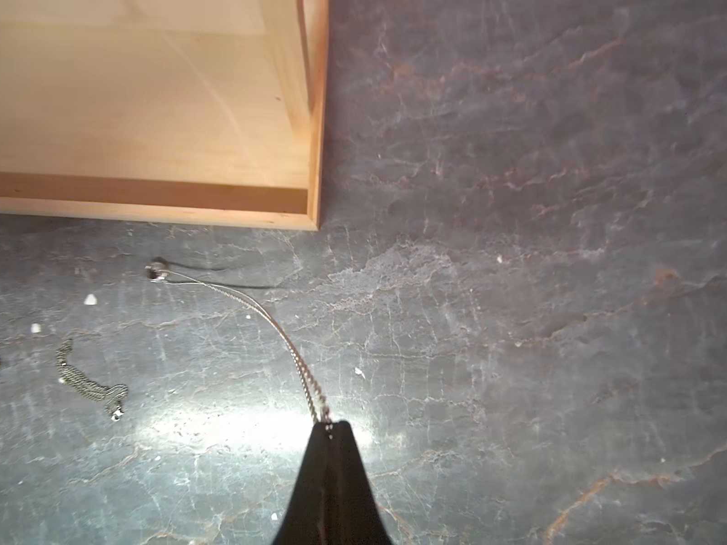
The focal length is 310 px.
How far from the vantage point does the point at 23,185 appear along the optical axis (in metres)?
0.211

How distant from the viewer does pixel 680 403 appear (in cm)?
27.3

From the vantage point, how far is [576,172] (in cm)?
26.4

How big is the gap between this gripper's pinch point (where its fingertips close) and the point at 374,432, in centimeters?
16.7

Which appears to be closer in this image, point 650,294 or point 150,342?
point 150,342

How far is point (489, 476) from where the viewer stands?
0.258 meters

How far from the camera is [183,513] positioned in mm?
230

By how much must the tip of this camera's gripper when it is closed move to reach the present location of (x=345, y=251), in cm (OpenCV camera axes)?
(-0.6, -6.4, 14.8)

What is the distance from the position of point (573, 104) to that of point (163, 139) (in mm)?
328

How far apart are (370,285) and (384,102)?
0.448 feet

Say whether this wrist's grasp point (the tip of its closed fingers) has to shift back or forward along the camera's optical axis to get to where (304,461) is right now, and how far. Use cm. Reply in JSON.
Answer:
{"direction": "back", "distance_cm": 1.8}

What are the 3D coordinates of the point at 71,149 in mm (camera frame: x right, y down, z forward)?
(-232, -91, 215)

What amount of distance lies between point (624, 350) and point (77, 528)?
17.79 inches

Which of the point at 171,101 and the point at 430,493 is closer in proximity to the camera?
the point at 171,101

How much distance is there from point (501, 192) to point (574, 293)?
0.311 feet

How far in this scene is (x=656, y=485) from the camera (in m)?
0.272

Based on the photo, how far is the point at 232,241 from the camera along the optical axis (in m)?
0.233

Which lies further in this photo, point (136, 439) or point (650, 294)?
point (650, 294)

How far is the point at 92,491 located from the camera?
222 millimetres

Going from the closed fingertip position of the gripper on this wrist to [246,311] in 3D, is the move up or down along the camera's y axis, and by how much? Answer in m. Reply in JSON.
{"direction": "up", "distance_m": 0.020}

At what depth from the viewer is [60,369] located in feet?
0.715

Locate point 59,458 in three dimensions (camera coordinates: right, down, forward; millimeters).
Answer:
(-241, 138, 219)

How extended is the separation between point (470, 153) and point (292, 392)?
0.227 m

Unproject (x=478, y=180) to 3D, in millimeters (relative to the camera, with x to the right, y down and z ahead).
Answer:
(90, -68, 255)

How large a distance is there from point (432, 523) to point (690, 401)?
0.730 feet
